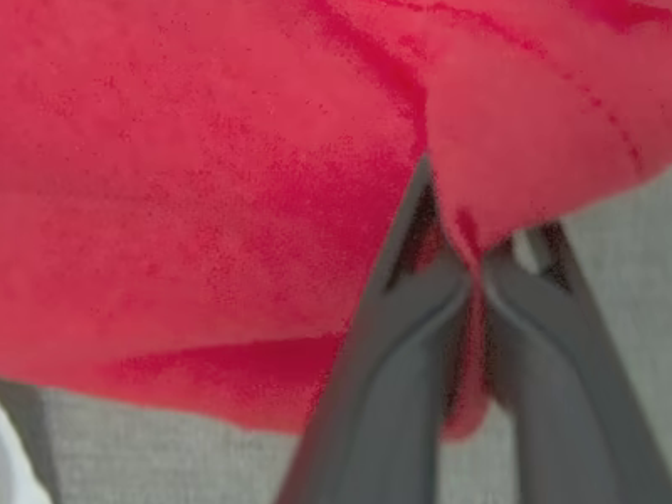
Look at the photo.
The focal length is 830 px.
**Find the distance between pixel (x=262, y=9) and the camera. Roughly is fine.**
15 cm.

**Find the distance between pixel (x=47, y=219) and the camera. Roughly is fine.**
17 cm.

**Find the distance between pixel (x=200, y=422) and the camera. Roughly is fine.**
18 cm.

**Find the distance between pixel (x=351, y=81) and the camera. Roughly is fine.**
15 cm.

**Find the distance between pixel (x=98, y=404) and the camera. Roughly is fine.**
18 cm.

**Find the distance between pixel (x=69, y=4) and the camera. Roughly is fine.**
16 cm.

**does pixel (x=63, y=293) sit further than 40 cm away from the lens**
Nope.

**need distance pixel (x=47, y=219) to pixel (x=351, y=81)
Roughly is fine.**
6 cm.

